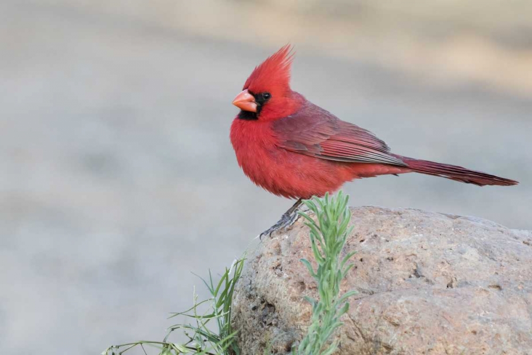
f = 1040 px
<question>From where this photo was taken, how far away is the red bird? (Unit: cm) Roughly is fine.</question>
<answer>70 centimetres.</answer>
